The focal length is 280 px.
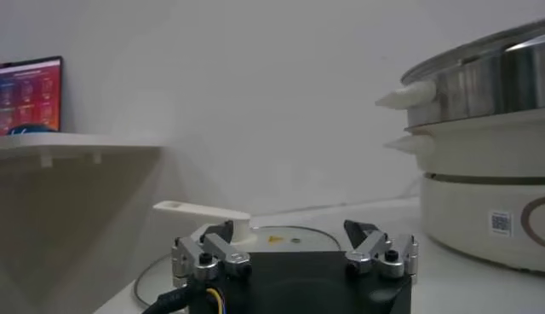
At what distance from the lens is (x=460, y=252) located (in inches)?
12.92

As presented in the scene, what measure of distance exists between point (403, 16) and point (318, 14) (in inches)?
7.62

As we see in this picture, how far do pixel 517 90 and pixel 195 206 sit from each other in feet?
1.306

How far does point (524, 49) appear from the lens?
0.792ft

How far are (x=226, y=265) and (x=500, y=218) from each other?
0.885 feet

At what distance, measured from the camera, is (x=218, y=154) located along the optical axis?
67.5 cm

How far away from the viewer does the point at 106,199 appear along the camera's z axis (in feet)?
2.281

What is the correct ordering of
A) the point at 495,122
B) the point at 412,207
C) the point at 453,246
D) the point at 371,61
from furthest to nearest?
the point at 371,61
the point at 412,207
the point at 453,246
the point at 495,122

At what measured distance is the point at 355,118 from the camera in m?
0.651

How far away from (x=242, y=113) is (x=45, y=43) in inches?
20.41

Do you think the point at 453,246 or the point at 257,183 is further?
the point at 257,183

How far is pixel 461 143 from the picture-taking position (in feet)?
0.961

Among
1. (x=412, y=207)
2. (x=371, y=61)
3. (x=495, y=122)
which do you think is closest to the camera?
(x=495, y=122)

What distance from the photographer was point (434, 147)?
1.063 ft

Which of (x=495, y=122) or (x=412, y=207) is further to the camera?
(x=412, y=207)

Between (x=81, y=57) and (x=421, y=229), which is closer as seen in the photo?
(x=421, y=229)

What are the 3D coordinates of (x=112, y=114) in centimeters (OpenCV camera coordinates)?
(-39.9, -11.0, 68.3)

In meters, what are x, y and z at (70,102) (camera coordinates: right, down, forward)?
(-0.508, -0.140, 0.686)

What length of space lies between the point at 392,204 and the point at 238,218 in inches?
14.83

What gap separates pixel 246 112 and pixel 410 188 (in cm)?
42.5

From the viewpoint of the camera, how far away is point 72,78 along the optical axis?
68.2 cm

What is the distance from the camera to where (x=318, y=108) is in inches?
25.79

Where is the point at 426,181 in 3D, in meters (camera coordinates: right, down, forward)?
(0.196, 0.028, 0.361)
